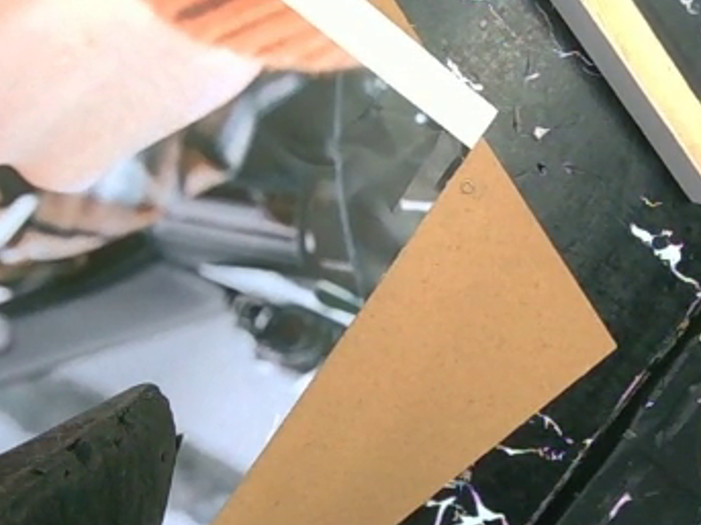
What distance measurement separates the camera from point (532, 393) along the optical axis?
0.326 meters

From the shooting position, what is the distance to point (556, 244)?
1.053 ft

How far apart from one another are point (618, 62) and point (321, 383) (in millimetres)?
152

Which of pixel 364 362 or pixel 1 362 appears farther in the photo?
pixel 364 362

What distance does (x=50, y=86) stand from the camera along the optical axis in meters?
0.275

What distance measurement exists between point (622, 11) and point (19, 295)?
21.9 cm

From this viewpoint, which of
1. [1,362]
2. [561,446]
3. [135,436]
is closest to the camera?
[135,436]

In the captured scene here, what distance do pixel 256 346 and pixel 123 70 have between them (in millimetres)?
96

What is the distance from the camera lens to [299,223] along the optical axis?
11.70 inches

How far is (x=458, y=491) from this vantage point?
1.083ft

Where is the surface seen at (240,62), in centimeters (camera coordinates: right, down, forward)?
(-3.3, -6.2, 28.5)

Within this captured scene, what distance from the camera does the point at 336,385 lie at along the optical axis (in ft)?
1.015

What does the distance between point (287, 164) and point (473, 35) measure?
78 millimetres

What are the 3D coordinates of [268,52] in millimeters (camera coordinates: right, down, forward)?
(-25, -66, 286)

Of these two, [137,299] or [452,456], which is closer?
[137,299]

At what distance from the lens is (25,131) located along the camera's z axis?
276 mm

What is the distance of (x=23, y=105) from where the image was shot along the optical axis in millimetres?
275

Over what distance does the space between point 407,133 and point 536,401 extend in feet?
0.365

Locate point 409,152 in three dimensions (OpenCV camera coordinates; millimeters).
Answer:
(21, -37, 301)

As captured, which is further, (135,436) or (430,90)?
(430,90)

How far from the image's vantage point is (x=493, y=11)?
0.303 metres

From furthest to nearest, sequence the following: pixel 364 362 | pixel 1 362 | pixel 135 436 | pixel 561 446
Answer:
1. pixel 561 446
2. pixel 364 362
3. pixel 1 362
4. pixel 135 436
